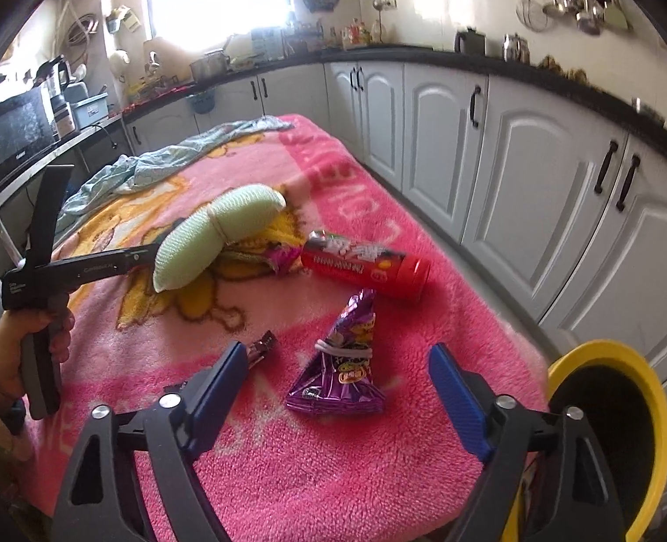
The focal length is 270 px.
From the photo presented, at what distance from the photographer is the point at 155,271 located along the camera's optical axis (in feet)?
0.59

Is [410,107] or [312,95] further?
[312,95]

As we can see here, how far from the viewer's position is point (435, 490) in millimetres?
91

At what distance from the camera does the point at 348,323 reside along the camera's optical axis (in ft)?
0.45

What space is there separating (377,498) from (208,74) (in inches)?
71.04

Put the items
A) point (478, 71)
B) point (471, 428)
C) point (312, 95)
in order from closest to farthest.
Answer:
point (471, 428), point (478, 71), point (312, 95)

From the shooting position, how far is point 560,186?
1.384 feet

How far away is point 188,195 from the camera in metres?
0.34

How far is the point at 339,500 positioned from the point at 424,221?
3.626 ft

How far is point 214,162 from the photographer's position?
42.8 cm

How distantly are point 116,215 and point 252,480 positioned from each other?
475 millimetres

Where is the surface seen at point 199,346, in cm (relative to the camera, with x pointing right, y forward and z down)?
(-9.5, 16.9, 5.3)

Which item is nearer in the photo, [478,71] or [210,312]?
[210,312]

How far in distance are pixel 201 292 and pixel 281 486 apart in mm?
162

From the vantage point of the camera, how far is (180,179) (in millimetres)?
402

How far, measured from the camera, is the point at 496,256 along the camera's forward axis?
0.72 metres

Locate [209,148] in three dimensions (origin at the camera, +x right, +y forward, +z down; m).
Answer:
(-0.265, 0.486, -0.261)
